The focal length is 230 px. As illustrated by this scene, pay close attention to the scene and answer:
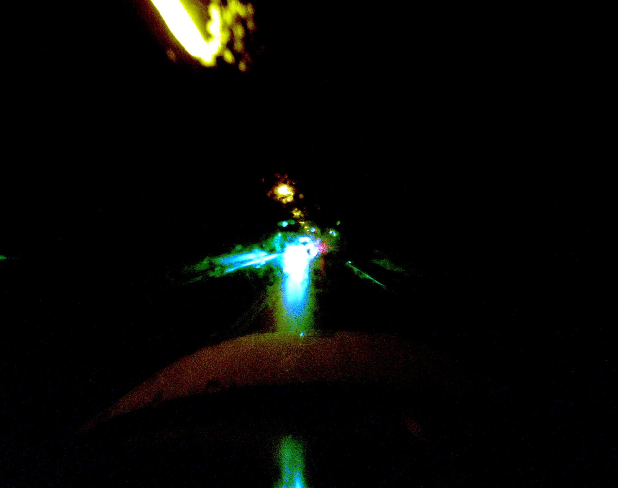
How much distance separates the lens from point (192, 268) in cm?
1221

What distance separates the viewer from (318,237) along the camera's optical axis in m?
26.2

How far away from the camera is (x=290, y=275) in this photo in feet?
35.7

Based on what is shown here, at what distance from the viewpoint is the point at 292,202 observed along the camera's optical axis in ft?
64.9

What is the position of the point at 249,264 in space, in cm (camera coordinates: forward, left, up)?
(1756, 487, -164)

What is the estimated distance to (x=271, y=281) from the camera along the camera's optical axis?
352 inches

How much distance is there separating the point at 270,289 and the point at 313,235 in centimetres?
1872

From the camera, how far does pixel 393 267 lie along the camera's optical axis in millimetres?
10346

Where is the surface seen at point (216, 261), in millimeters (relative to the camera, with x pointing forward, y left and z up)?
(15459, 6465, -1260)

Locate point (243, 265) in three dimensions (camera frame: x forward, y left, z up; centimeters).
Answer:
(1622, 488, -158)

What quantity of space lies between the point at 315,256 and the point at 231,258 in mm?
10258

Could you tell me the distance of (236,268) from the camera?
14998mm

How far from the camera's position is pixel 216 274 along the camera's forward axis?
38.6 feet

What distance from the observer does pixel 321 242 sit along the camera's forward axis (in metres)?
26.1
